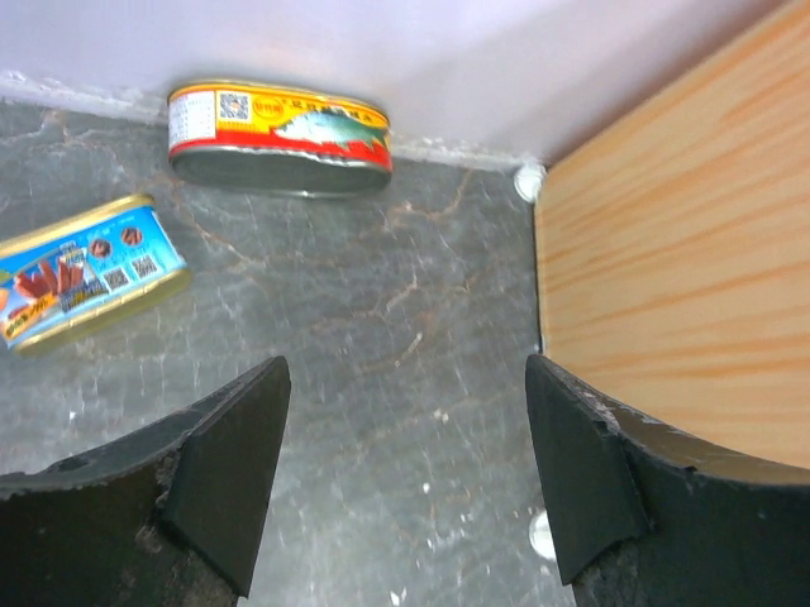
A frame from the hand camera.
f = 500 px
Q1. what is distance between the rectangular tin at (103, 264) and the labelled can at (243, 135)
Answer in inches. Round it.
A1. Roughly 4 inches.

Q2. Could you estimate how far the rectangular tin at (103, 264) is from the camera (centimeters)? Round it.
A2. About 26 centimeters.

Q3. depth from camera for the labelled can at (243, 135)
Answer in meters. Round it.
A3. Estimated at 0.29 meters.

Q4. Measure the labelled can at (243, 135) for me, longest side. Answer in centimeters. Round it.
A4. 14 centimeters or so.

